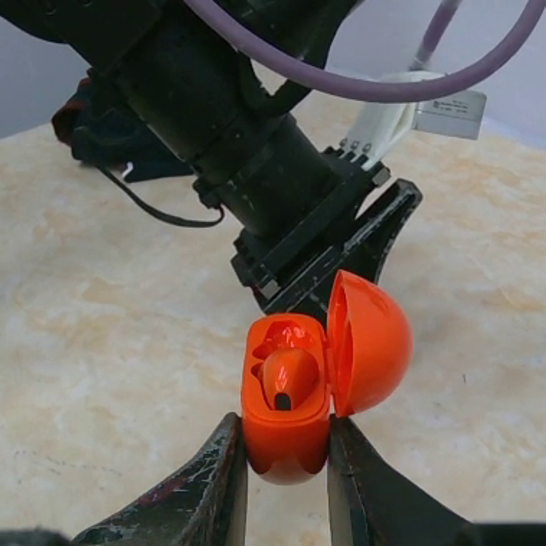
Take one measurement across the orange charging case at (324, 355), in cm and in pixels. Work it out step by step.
Real size ≈ 4.8 cm
Endpoints: (245, 443), (384, 291)
Size in pixels = √((384 − 245)² + (443 − 291)²) = 206 px
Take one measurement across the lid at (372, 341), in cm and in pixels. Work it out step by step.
Real size ≈ 2.0 cm
Endpoints: (329, 345), (411, 339)
Size in pixels = √((411 − 329)² + (345 − 339)²) = 82 px
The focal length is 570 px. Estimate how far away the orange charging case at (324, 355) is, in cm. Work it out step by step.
Depth = focal length × real size ÷ size in pixels = 570 × 4.8 ÷ 206 = 13.3 cm
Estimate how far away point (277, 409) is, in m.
0.123
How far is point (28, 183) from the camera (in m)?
0.559
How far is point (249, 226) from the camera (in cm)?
29.6
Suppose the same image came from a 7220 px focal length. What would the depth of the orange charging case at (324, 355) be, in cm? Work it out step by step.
Depth = focal length × real size ÷ size in pixels = 7220 × 4.8 ÷ 206 = 168.2 cm
